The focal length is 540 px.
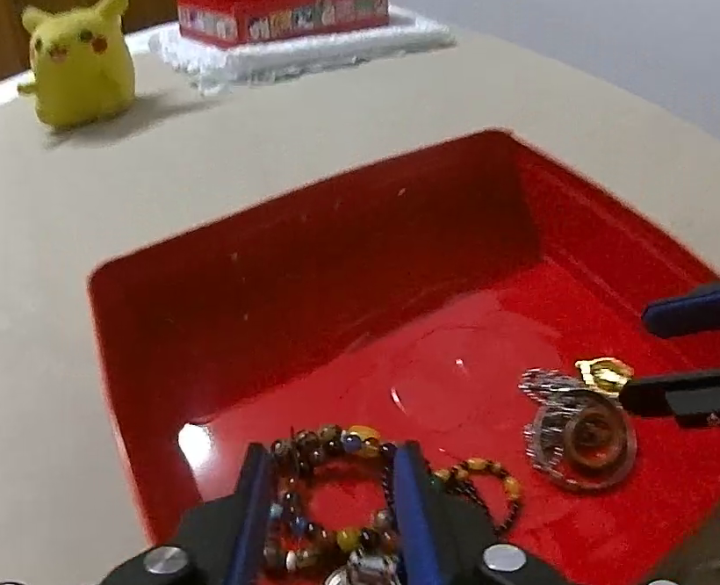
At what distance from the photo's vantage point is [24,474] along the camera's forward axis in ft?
0.730

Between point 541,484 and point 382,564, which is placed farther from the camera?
point 541,484

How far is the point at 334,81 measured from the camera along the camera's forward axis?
57.7 centimetres

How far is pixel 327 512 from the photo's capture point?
8.26 inches

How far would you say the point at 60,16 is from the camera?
0.489 m

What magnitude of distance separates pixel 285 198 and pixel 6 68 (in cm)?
191.2

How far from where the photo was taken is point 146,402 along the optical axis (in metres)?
0.229

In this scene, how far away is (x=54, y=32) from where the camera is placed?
470 millimetres

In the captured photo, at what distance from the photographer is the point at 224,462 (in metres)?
0.230

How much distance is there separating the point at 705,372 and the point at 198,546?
0.157 m

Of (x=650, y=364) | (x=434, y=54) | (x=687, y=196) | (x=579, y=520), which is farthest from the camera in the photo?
(x=434, y=54)

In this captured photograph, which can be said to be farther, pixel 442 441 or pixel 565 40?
pixel 565 40

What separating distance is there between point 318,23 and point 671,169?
0.471 m

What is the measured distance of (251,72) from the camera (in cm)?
59.2

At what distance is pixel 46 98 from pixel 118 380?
1.576ft

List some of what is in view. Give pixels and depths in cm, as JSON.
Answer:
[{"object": "beads", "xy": [333, 494], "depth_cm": 21.6}, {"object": "red tray", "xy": [245, 292], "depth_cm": 28.3}]

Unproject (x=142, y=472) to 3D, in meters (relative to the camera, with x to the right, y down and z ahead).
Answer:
(-0.074, 0.061, 0.167)

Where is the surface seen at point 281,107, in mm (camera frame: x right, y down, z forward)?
(-79, -191, 528)
